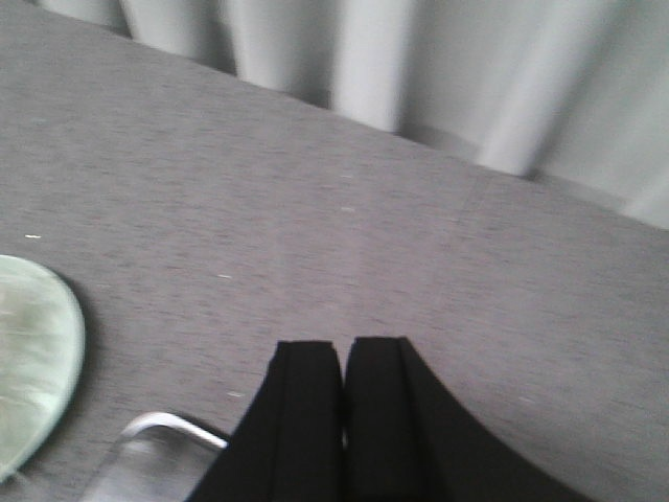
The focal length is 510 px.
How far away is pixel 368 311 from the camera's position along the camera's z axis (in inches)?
15.72

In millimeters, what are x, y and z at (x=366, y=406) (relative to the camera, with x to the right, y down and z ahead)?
(6, 29, 89)

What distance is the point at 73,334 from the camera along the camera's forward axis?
0.369 m

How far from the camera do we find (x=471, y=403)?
0.365 m

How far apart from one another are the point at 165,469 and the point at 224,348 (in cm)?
9.5

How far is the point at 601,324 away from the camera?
400 mm

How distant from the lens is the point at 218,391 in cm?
36.3

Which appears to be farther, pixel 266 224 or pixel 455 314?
pixel 266 224

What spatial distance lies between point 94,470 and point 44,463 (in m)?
0.033

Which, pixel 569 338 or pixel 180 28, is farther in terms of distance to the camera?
pixel 180 28

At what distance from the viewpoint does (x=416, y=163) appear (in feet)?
1.564

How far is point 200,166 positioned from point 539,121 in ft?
0.959

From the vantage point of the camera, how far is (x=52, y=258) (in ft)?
1.353

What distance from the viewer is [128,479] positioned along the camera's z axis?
29.9cm

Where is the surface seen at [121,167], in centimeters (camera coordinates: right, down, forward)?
(-18.7, -6.3, 46.3)

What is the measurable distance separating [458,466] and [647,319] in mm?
407

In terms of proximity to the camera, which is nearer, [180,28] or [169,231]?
[169,231]

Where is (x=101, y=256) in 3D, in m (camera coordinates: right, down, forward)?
(-0.184, 0.014, 0.415)

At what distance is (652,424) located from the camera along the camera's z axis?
362 millimetres

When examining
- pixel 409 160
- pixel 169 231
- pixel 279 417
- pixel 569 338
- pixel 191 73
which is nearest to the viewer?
pixel 279 417

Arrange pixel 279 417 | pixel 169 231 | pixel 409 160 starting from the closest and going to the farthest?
pixel 279 417 → pixel 169 231 → pixel 409 160

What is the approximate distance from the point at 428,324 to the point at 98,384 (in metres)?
0.241

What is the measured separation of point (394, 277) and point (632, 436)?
0.197 meters
